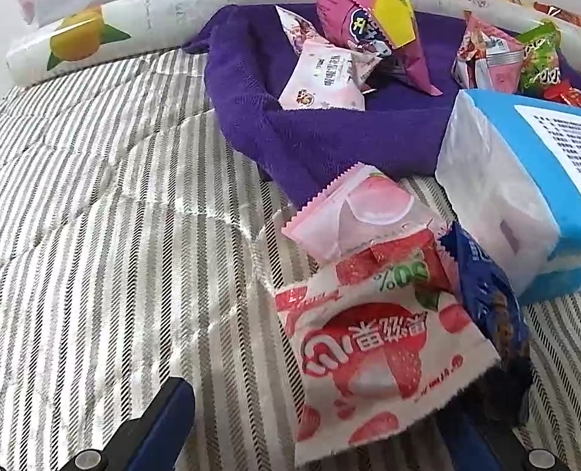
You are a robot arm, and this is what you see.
Judging from the image, how far is the strawberry packet seen at x=372, y=355 from the point at x=193, y=358 in cm? A rough figure will do.
7

Relative to the camera, is the point at x=393, y=194 nearer than the strawberry packet seen at x=372, y=355?
No

Is the point at x=342, y=38 nearer the camera than the point at x=436, y=55, or is it the reverse?
point at x=342, y=38

camera to the point at x=193, y=358 distance pls
Measure in cm. A rough figure will do.
13

depth from camera for the point at x=330, y=396
Measure in cm. A rough figure will do.
10

Say which is more distant from the camera: the point at x=170, y=332 or the point at x=336, y=446.
point at x=170, y=332

Distance from the point at x=393, y=194 to the point at x=436, y=55 in cm? A rough figure will do.
24

